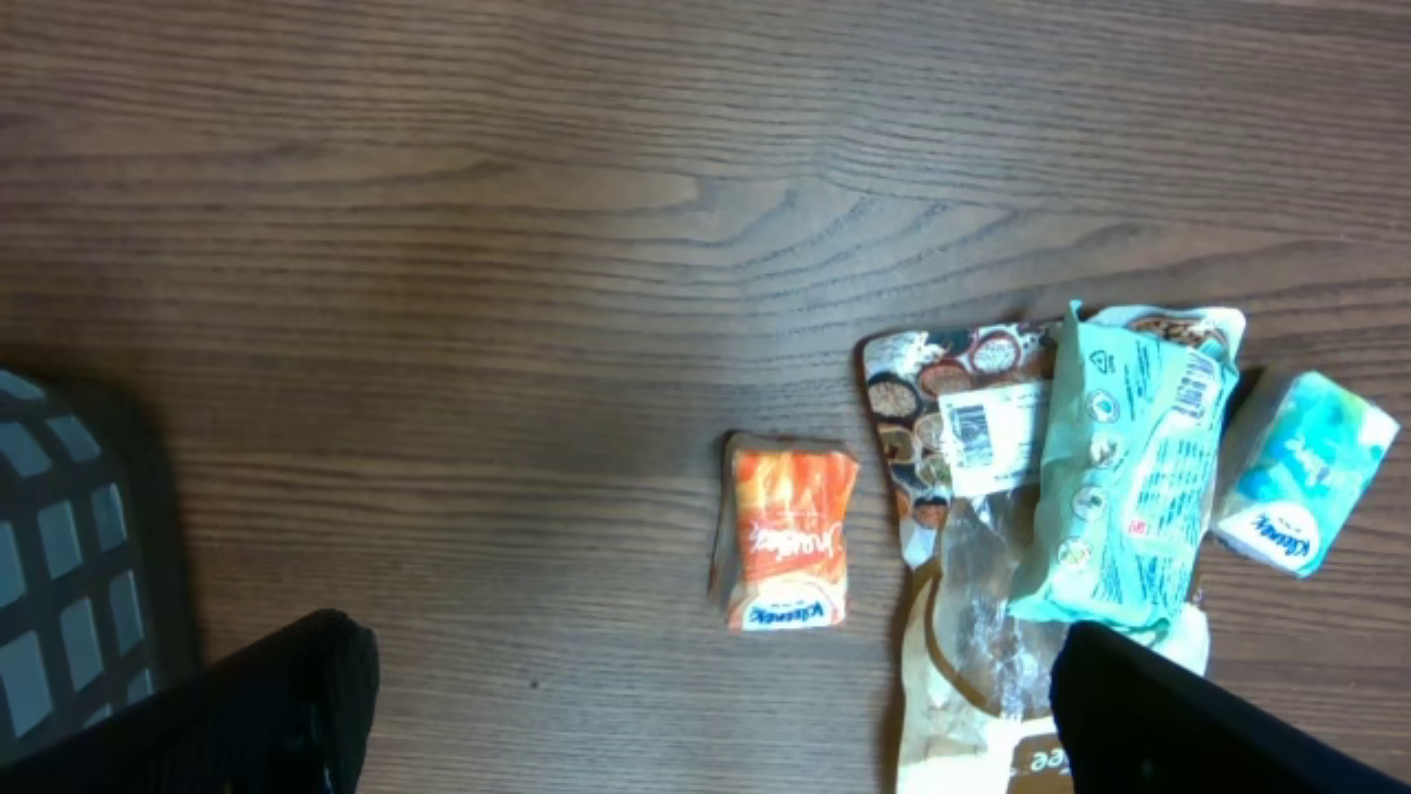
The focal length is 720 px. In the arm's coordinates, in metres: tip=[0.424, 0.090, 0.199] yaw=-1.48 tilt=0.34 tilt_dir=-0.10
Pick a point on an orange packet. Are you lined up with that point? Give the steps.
Orange packet: at (790, 475)
Going straight down, the gripper lands at: (671, 420)
Error right in the picture ≈ 0.045 m
Error up in the picture ≈ -0.017 m
Picture right, in the arm's axes = (cos(yaw), sin(yaw)) = (cos(-1.48), sin(-1.48)) = (0.091, -0.996)
Picture up, in the arm's axes = (-sin(yaw), cos(yaw)) = (0.996, 0.091)
Move = error right × picture right + error up × picture up = 0.045 × (0.091, -0.996) + (-0.017) × (0.996, 0.091) = (-0.013, -0.046) m
New position = tip + move = (0.424, 0.090) + (-0.013, -0.046) = (0.411, 0.044) m
Length of the move = √((-0.013)² + (-0.046)²) = 0.048 m
Lined up (within 0.02 m)? 0.048 ≥ 0.02, so no
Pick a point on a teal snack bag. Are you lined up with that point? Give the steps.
Teal snack bag: at (1143, 373)
Going straight down, the gripper lands at: (671, 420)
Error right in the picture ≈ 0.173 m
Error up in the picture ≈ 0.024 m
Picture right, in the arm's axes = (cos(yaw), sin(yaw)) = (cos(-1.48), sin(-1.48)) = (0.091, -0.996)
Picture up, in the arm's axes = (-sin(yaw), cos(yaw)) = (0.996, 0.091)
Move = error right × picture right + error up × picture up = 0.173 × (0.091, -0.996) + 0.024 × (0.996, 0.091) = (0.040, -0.170) m
New position = tip + move = (0.424, 0.090) + (0.040, -0.170) = (0.464, -0.080) m
Length of the move = √(0.040² + (-0.170)²) = 0.175 m
Lined up (within 0.02 m)? 0.175 ≥ 0.02, so no
